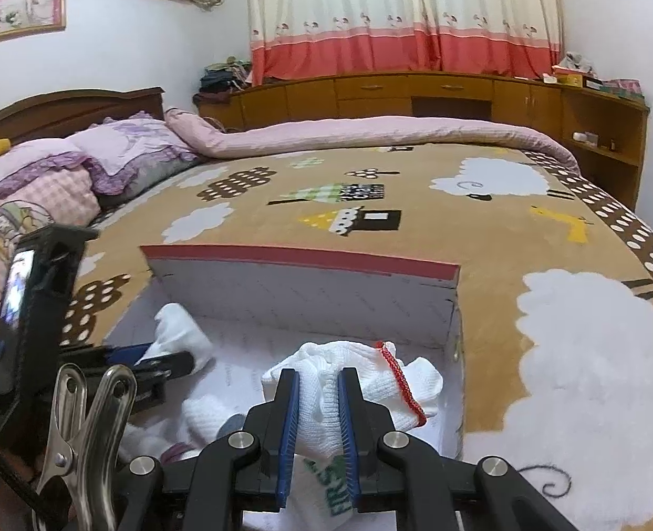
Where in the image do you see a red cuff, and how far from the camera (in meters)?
[402, 383], 0.118 meters

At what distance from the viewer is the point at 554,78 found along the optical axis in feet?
4.946

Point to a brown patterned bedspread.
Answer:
(582, 362)

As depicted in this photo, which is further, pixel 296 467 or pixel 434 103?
pixel 434 103

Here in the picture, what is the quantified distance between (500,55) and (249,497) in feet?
9.465

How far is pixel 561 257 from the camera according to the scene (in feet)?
1.143

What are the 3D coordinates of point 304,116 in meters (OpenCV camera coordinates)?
(-0.161, -1.127, 2.267)

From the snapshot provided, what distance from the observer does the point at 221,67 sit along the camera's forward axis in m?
2.356

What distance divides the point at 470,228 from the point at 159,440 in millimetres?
462

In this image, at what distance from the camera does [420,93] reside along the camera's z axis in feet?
6.623

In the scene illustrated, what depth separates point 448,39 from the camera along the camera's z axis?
193.7cm

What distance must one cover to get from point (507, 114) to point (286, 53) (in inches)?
69.23

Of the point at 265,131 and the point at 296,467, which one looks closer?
the point at 296,467

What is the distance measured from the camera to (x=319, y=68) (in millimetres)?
2298

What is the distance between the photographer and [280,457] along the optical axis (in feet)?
0.233

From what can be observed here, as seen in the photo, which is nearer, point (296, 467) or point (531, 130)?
point (296, 467)

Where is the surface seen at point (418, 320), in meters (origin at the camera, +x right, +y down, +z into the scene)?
(0.067, 0.039, 0.225)

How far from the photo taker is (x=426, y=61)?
2046 mm

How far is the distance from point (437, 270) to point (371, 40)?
8.844 feet

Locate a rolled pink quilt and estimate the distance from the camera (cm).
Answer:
(372,136), 105.8 cm
